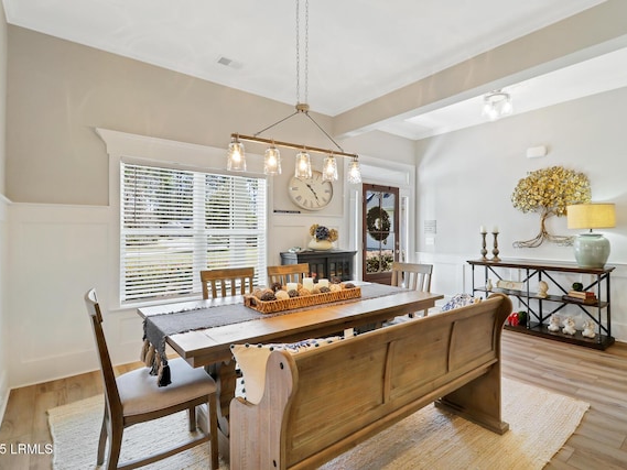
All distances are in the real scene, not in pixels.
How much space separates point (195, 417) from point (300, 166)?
6.08ft

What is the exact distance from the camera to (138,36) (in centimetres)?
306

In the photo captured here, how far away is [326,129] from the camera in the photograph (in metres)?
4.84

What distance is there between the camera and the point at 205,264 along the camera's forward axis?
12.6ft

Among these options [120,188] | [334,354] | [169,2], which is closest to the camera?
[334,354]

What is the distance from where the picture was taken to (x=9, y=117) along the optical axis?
9.23ft

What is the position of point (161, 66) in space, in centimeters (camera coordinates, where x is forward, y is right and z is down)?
(351, -155, -172)

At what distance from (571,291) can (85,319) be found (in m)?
5.20

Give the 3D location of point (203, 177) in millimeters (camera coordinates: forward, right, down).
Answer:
(3814, -1221, -637)

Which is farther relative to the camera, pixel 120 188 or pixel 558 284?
pixel 558 284

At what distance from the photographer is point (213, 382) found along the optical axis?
1.94m

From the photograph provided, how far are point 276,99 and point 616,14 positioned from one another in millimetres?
3262

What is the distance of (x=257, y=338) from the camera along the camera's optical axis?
5.92 feet

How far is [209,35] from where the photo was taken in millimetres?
3028

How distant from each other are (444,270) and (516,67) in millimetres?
3443

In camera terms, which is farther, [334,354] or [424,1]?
[424,1]

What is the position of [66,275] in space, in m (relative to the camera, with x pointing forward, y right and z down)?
(3.06, -2.18, 0.36)

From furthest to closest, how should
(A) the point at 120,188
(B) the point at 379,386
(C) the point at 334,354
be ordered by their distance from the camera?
(A) the point at 120,188 → (B) the point at 379,386 → (C) the point at 334,354

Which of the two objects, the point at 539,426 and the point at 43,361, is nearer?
the point at 539,426

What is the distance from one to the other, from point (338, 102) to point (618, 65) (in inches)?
119

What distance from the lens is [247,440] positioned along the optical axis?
143 cm

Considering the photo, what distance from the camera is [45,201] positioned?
9.70ft

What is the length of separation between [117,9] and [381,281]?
15.9 ft
